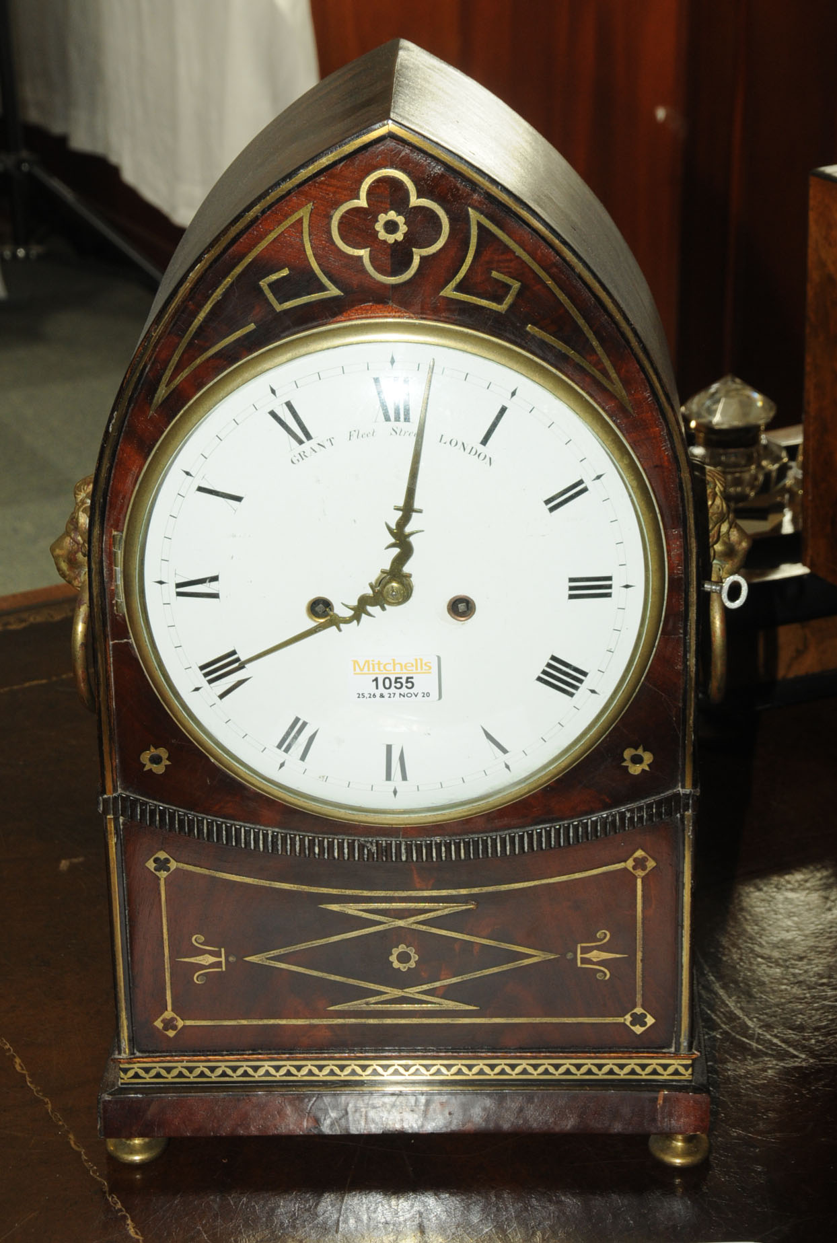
The mahogany clock case sits 106.0 cm from the camera.
The range from the camera to the clock plinth base is 108.4 cm.
A straight line from the brass bezel seen at column 443, row 341 to the white enamel clock dial seen at column 393, row 571 would be 9.7 cm long.
Measured from the camera, the zigzag brass banding is 108.1 cm away.
The scene depth at the white enamel clock dial seen at column 393, row 571 is 100.2 cm.
